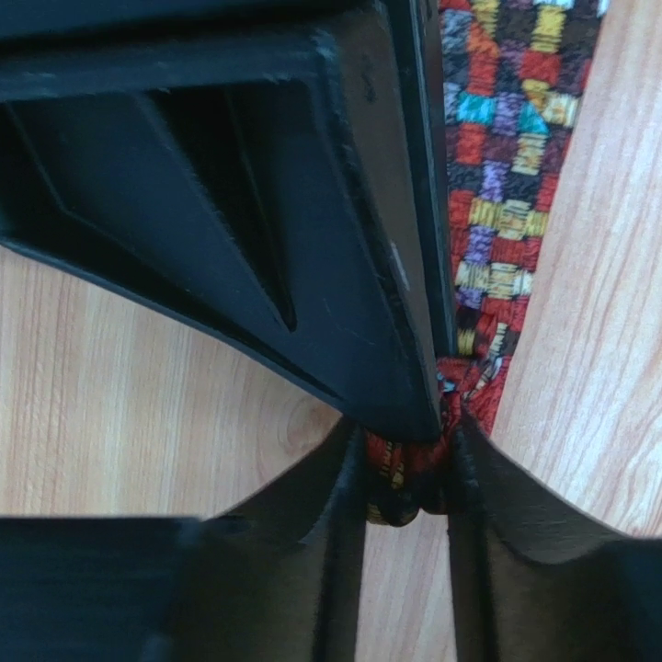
Within 5 cm, is the end effector aimed at the fabric seen at (517, 42)? Reply YES or NO. NO.
Robot self-check: advance 7.6 cm in gripper direction; still short of the fabric seen at (517, 42)? Reply YES or NO. NO.
